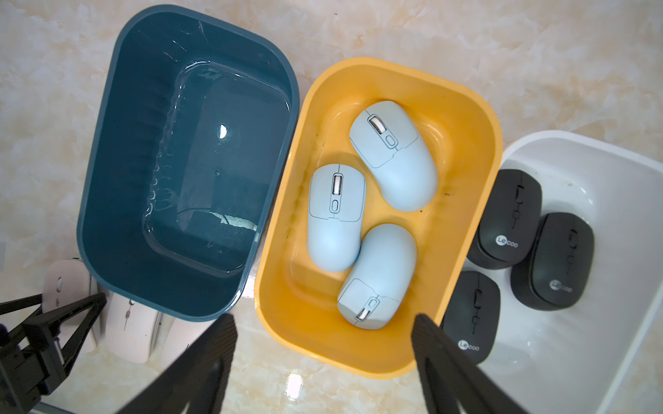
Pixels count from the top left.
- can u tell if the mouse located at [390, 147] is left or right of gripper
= right
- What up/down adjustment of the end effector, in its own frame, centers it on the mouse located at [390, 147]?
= 1.3 inches up
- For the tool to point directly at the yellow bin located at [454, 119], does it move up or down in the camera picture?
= up
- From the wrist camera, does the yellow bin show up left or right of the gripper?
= right
